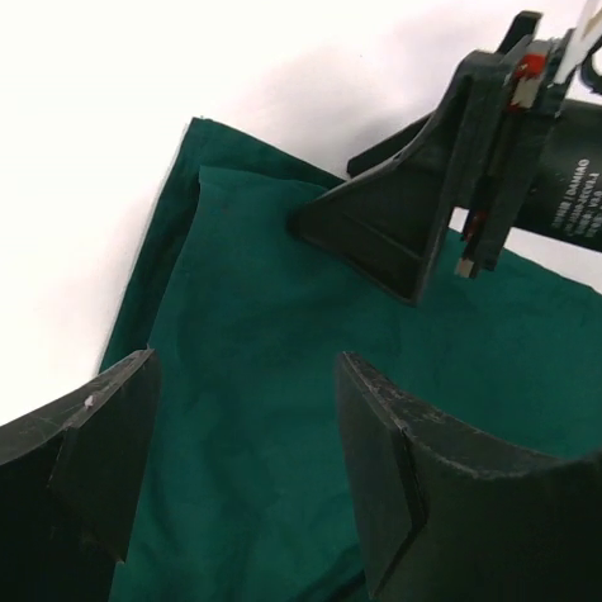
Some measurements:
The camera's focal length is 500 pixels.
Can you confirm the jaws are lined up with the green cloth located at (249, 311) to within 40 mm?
No
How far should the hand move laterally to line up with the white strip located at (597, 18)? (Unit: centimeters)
12.0 right
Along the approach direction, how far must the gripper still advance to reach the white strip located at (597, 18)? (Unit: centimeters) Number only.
10.0
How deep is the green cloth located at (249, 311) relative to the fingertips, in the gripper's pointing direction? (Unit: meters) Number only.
0.091
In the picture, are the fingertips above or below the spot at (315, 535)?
Above
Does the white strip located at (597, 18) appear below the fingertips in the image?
No
